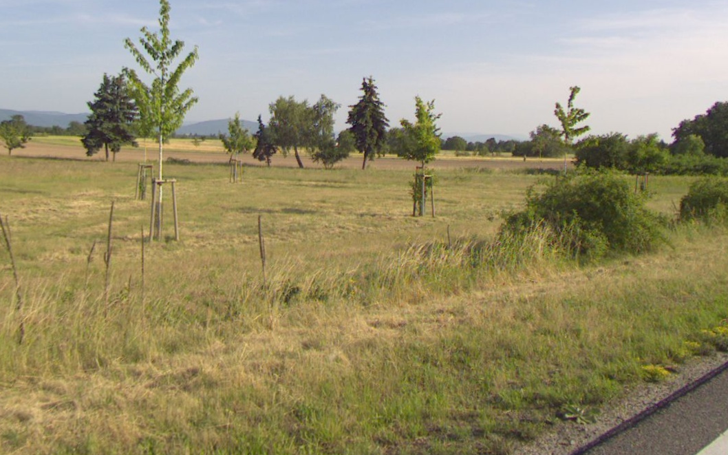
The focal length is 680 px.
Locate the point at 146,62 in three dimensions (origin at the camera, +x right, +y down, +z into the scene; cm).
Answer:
(-514, -373, 1546)

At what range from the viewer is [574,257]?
14.3 m

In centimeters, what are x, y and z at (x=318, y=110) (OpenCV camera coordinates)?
(-476, -1183, 7141)

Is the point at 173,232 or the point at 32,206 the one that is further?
the point at 32,206

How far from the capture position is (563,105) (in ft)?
104

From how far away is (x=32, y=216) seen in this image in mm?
19574

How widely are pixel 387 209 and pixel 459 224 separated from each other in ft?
16.2

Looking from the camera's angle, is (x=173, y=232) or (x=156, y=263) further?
(x=173, y=232)

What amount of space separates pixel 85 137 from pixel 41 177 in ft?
133

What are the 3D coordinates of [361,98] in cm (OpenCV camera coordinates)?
(-32, -1301, 7126)

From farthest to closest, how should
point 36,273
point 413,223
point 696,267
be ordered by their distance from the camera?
point 413,223, point 36,273, point 696,267

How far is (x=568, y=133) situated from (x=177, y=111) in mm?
20633

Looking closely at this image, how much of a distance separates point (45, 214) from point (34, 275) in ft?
33.7

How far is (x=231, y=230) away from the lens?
17.8m

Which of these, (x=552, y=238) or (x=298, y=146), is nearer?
(x=552, y=238)

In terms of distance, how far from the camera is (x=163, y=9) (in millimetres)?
15703

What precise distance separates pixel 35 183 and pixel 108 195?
257 inches

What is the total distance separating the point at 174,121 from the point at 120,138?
60843 millimetres

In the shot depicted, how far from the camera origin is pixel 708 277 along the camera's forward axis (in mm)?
9529

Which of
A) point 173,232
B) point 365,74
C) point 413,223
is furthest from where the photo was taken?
point 365,74

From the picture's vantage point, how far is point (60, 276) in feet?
37.0

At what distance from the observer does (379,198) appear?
3116 cm

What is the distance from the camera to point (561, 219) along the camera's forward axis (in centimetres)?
1612
